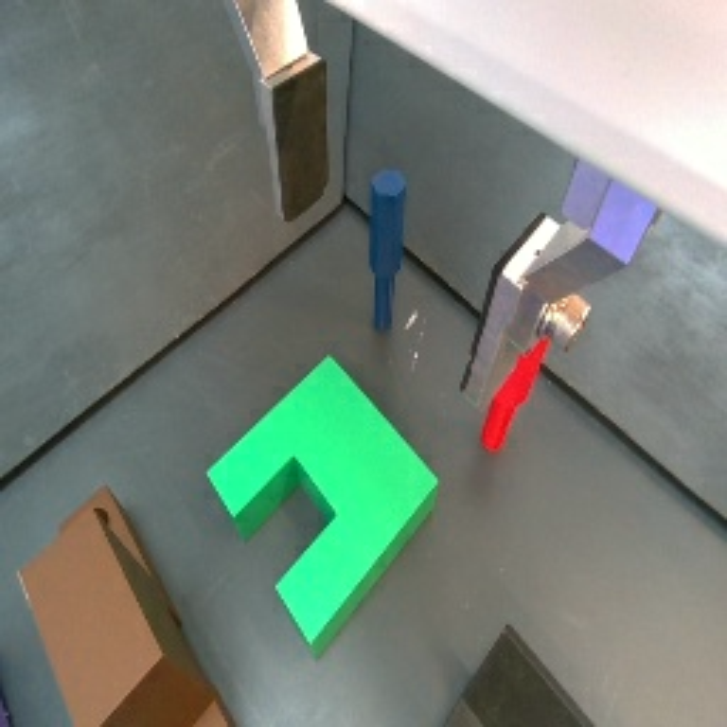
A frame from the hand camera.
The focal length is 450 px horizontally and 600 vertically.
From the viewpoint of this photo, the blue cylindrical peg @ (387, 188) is 28.1cm away.
